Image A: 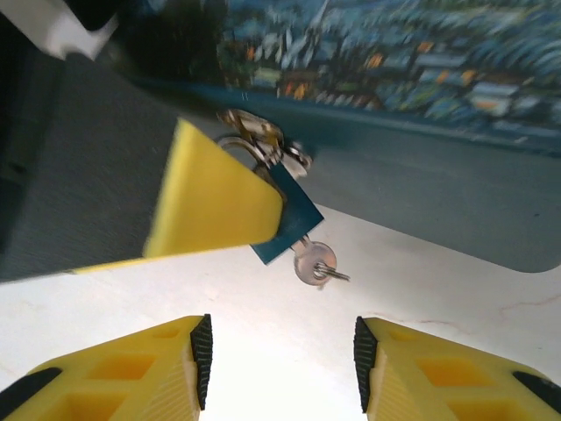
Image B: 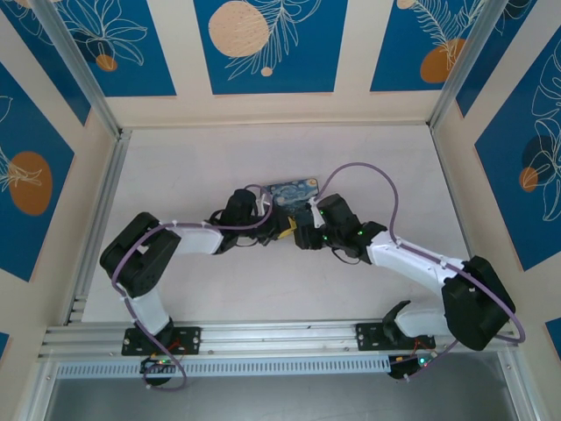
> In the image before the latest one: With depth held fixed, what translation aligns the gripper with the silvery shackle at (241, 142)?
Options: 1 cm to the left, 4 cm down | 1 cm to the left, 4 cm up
1 cm to the left, 4 cm up
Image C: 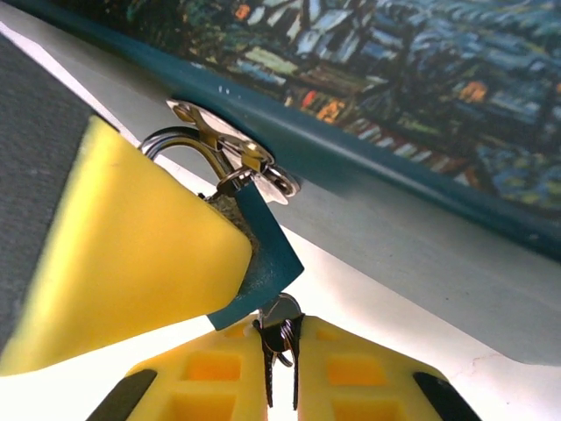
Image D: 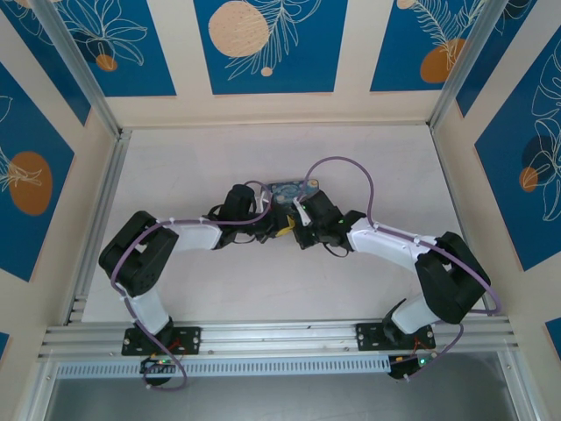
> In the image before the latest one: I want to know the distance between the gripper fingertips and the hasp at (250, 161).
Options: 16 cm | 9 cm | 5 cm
5 cm
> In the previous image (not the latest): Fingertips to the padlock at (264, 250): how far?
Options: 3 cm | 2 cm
3 cm
